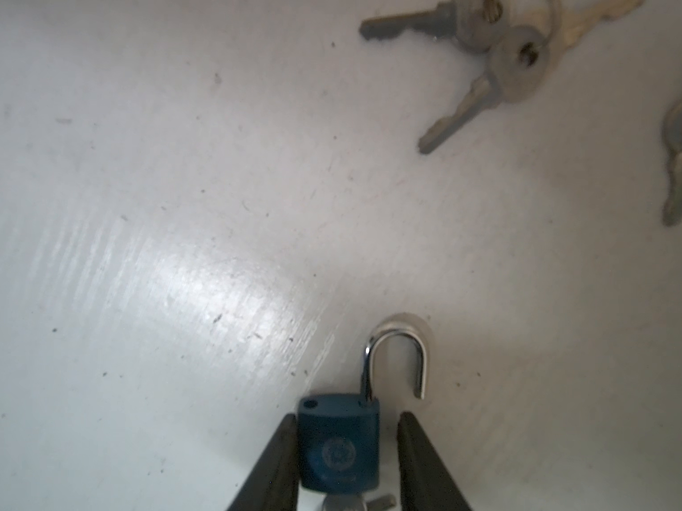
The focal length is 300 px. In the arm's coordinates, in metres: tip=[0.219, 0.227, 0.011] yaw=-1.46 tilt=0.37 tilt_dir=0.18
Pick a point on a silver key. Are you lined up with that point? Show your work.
Silver key: pixel (343, 510)
Going straight down, the gripper lands at: (346, 430)
Offset right in the picture ≈ -0.001 m
Offset up in the picture ≈ -0.028 m
Picture right, in the arm's axes = (cos(yaw), sin(yaw)) = (cos(-1.46), sin(-1.46)) = (0.111, -0.994)
Picture up, in the arm's axes = (-sin(yaw), cos(yaw)) = (0.994, 0.111)
Move = offset right × picture right + offset up × picture up = -0.001 × (0.111, -0.994) + (-0.028) × (0.994, 0.111) = (-0.028, -0.002) m
Target = tip + move = (0.219, 0.227) + (-0.028, -0.002) = (0.191, 0.225) m
Distance to move = √((-0.028)² + (-0.002)²) = 0.028 m
Lined up (within 0.02 m)? 0.028 ≥ 0.02, so no
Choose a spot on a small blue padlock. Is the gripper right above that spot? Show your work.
Small blue padlock: pixel (339, 446)
Going straight down, the gripper lands at: (346, 430)
Offset right in the picture ≈ -0.002 m
Offset up in the picture ≈ -0.001 m
Picture right, in the arm's axes = (cos(yaw), sin(yaw)) = (cos(-1.46), sin(-1.46)) = (0.111, -0.994)
Picture up, in the arm's axes = (-sin(yaw), cos(yaw)) = (0.994, 0.111)
Move = offset right × picture right + offset up × picture up = -0.002 × (0.111, -0.994) + (-0.001) × (0.994, 0.111) = (-0.001, 0.002) m
Target = tip + move = (0.219, 0.227) + (-0.001, 0.002) = (0.218, 0.229) m
Distance to move = √((-0.001)² + 0.002²) = 0.002 m
Lined up (within 0.02 m)? 0.002 < 0.02, so yes
